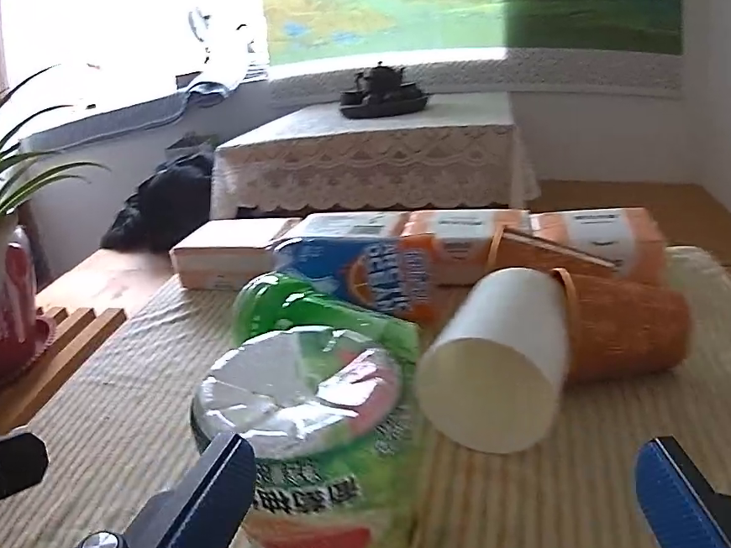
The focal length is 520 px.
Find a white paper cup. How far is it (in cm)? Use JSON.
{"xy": [490, 379], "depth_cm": 25.1}
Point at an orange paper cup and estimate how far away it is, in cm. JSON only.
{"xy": [625, 326], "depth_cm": 29.0}
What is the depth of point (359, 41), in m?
1.602
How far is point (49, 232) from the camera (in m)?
2.062
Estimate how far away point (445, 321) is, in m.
0.400
